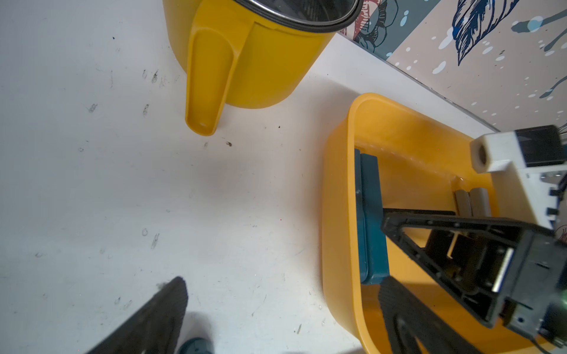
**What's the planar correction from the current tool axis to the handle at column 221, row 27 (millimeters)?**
Left by 35 millimeters; up by 106 millimeters

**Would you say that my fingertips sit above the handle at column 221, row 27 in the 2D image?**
No

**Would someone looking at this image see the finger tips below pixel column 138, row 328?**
No

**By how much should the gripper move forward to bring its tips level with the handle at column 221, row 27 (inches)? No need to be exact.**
3 inches

